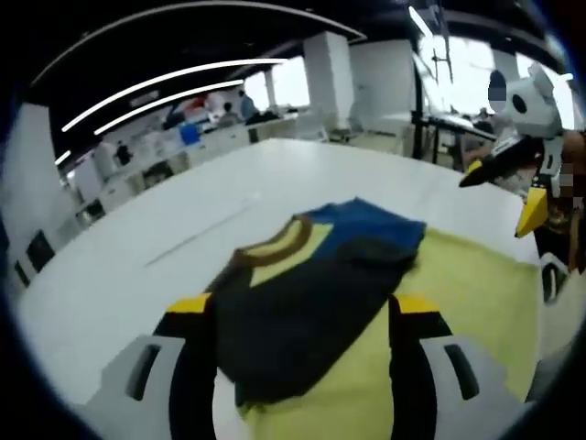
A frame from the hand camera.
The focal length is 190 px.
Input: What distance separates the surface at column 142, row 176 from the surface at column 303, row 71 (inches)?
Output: Approximately 184.8 in
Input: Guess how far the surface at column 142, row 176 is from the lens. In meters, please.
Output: Approximately 3.244 m
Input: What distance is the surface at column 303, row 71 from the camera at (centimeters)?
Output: Approximately 407.1 cm
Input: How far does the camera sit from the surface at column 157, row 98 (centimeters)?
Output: Approximately 391.7 cm
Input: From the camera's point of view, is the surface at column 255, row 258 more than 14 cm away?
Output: Yes
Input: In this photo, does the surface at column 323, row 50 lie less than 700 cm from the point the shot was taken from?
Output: Yes
